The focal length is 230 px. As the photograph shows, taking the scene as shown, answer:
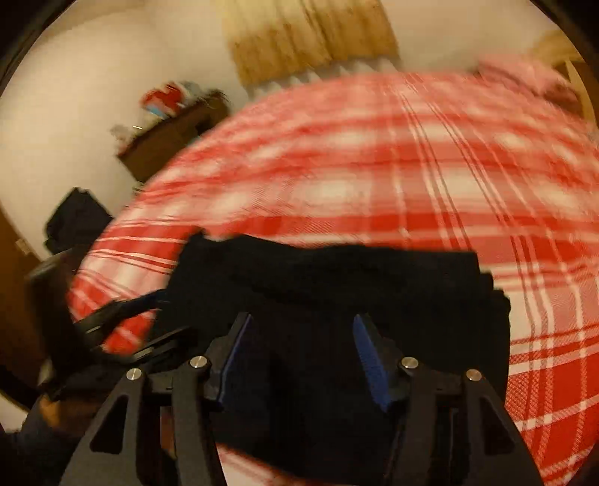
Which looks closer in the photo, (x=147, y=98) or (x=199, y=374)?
(x=199, y=374)

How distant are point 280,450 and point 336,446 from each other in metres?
0.038

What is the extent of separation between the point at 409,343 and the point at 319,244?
12.9cm

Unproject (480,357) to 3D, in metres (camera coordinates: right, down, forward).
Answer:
(0.118, 0.066, 0.105)

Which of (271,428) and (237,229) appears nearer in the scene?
(271,428)

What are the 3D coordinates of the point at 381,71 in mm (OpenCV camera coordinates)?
(746, -1723, 1498)

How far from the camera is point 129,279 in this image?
30.8 cm

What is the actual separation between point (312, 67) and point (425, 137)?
2.054m

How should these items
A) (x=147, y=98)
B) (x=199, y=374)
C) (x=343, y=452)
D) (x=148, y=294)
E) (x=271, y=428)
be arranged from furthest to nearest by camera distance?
(x=147, y=98)
(x=148, y=294)
(x=271, y=428)
(x=343, y=452)
(x=199, y=374)

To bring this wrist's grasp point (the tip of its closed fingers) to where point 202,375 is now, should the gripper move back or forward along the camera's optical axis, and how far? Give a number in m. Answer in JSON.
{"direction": "back", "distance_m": 0.064}

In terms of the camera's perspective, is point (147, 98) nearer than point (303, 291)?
No

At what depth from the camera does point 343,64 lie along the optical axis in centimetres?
155.3

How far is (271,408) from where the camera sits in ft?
0.415

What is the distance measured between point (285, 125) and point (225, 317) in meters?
0.535

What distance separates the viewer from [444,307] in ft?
0.448

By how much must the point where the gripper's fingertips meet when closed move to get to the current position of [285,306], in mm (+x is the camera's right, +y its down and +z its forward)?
(-13, 0, 41)

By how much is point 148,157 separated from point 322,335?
212.4cm

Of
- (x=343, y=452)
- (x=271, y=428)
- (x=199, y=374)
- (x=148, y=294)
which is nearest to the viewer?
(x=199, y=374)

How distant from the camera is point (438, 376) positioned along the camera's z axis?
0.063 metres

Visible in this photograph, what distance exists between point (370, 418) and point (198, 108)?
8.426 ft

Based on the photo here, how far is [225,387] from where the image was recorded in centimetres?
6.4

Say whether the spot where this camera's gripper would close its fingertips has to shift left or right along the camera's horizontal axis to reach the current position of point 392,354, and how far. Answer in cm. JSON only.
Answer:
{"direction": "right", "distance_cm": 3.4}

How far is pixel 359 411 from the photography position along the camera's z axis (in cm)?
11.1

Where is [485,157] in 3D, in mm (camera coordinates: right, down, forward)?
(273, -149, 232)

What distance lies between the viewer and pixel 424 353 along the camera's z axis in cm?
12.4

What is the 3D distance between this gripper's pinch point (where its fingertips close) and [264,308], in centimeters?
5.2

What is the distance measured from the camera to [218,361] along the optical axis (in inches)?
2.95
